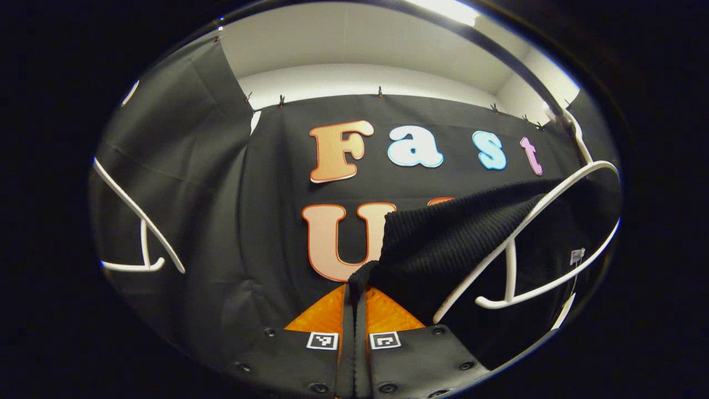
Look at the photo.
<question>Find the depth of pixel (272, 82).</question>
<answer>Roughly 46.0 in.</answer>
<question>Work out whether pixel (430, 124) or pixel (465, 186) is the more distant one.</question>
<answer>My answer is pixel (430, 124).</answer>
<question>Where along the depth axis is pixel (281, 291), counting from the camera?</question>
<answer>Maybe 23.4 in.</answer>
<question>Find the depth of pixel (480, 133).</question>
<answer>I'd say 25.0 in.</answer>
<question>What depth does the camera see pixel (215, 185) at?</question>
<answer>Depth: 21.3 in.</answer>
